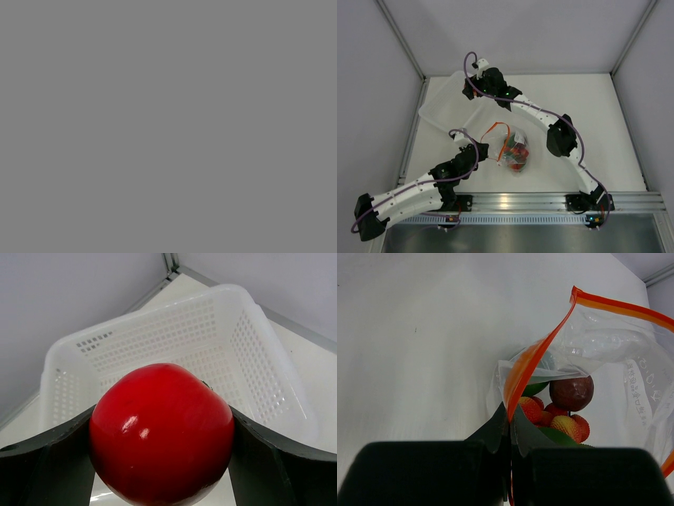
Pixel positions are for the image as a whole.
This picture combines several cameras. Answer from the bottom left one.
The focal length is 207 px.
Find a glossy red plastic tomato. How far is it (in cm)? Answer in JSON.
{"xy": [158, 427], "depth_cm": 8.6}
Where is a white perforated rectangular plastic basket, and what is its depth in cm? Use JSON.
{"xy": [247, 348], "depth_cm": 32.0}
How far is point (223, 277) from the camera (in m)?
0.450
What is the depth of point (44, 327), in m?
0.438
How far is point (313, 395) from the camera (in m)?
0.324
